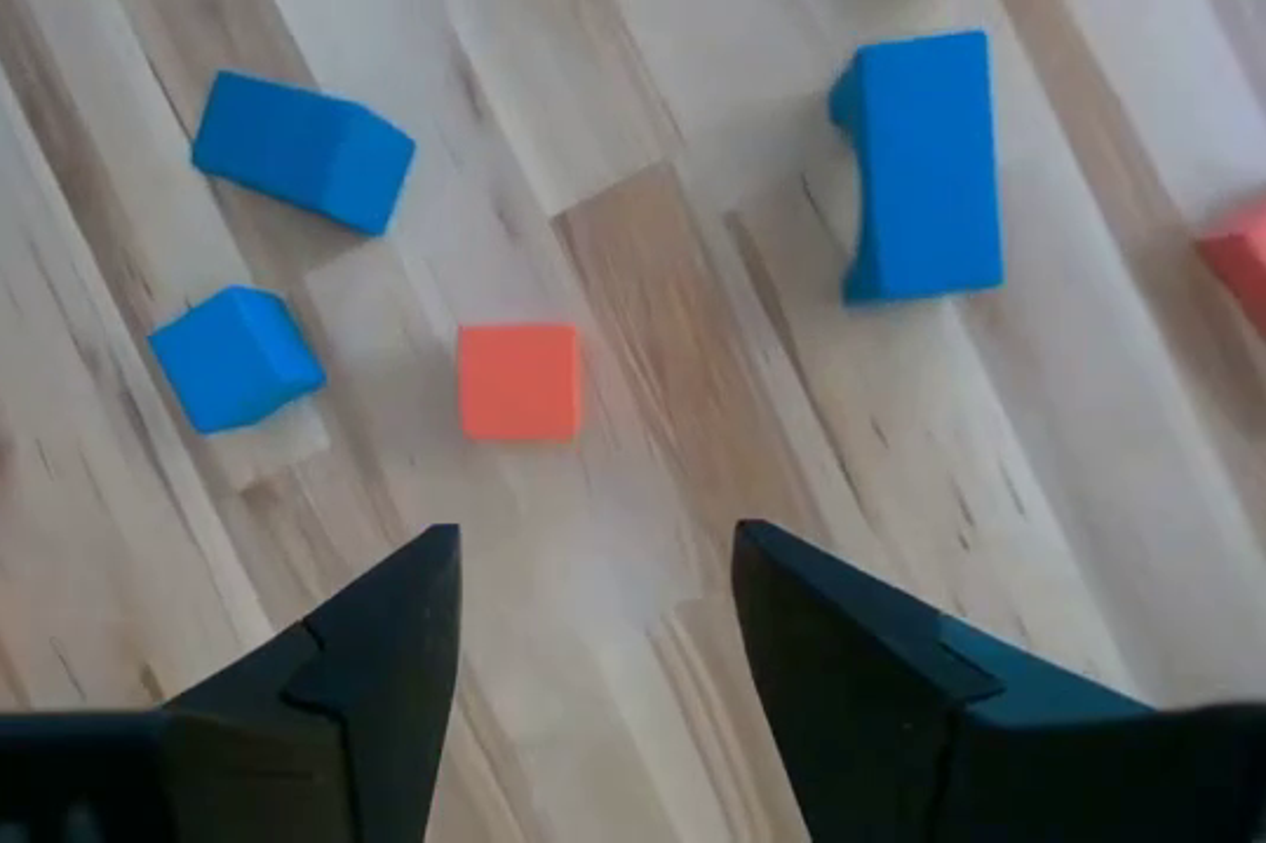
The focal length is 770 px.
Suppose a calibration error shifted a marker from the small blue cube seen at [233, 353] to the orange cube seen at [515, 358]. In which direction is the shift, right or left?

right

If the orange cube seen at [515, 358] were knocked directly away from the small blue cube seen at [233, 353], would it slide toward the right or left edge of the picture?

right

